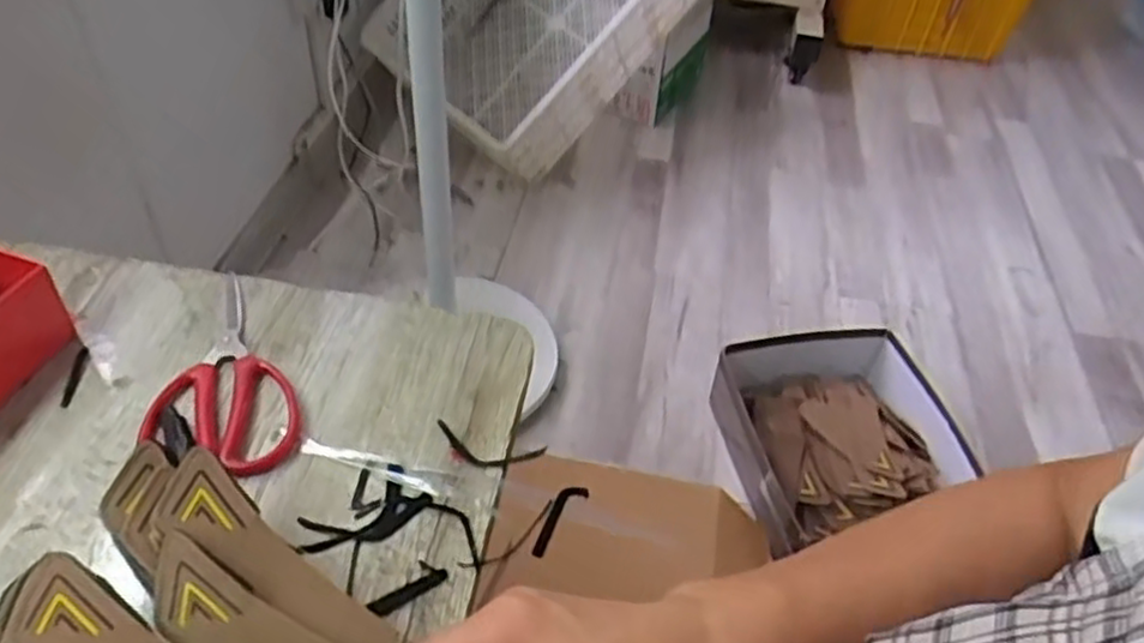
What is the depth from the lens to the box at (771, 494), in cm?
116.2
